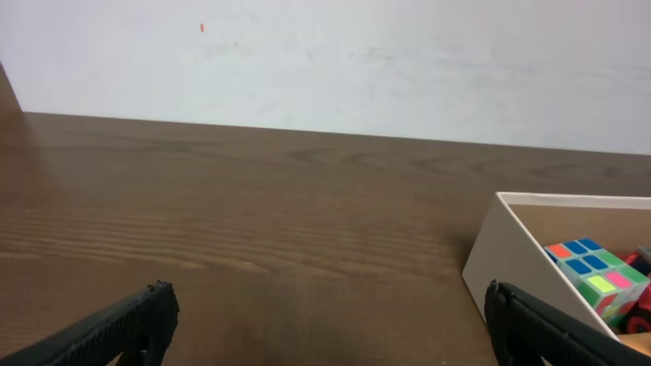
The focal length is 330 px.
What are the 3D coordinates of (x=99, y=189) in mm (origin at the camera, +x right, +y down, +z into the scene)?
(-287, 8, 411)

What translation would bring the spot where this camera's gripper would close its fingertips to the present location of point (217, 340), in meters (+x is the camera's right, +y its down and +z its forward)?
(-0.086, 0.089, 0.162)

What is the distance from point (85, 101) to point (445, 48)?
0.626 meters

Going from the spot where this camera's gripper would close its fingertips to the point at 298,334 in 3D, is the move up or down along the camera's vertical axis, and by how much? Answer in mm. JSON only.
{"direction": "down", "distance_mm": 89}

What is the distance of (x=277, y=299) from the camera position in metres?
0.293

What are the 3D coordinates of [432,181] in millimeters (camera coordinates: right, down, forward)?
(155, -3, 488)

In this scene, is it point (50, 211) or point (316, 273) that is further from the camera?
point (50, 211)

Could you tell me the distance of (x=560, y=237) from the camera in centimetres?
30.3

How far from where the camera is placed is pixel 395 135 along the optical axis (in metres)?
0.613

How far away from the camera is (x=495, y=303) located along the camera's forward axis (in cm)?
9.1

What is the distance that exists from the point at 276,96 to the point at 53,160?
1.117ft

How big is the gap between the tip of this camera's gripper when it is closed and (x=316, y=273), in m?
0.233

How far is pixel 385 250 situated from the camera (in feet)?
1.172

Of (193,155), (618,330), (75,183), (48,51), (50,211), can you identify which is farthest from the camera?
(48,51)

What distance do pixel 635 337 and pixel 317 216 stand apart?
0.288m

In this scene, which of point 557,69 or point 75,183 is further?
point 557,69

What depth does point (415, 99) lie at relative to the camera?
575 millimetres

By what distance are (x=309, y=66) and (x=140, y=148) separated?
297mm

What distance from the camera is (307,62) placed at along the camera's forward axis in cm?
54.3

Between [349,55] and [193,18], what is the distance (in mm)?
249

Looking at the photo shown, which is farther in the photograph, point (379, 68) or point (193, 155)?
point (379, 68)

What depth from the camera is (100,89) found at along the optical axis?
0.571 m

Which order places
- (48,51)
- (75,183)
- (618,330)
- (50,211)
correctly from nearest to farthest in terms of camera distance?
(618,330), (50,211), (75,183), (48,51)

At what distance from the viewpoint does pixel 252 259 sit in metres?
0.331

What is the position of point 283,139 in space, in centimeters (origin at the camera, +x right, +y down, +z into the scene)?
(-7.7, -7.6, 57.3)

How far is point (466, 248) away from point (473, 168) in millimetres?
209

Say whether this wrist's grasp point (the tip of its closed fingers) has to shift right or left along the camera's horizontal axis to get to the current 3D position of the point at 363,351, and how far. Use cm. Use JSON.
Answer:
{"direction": "right", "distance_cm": 2.9}
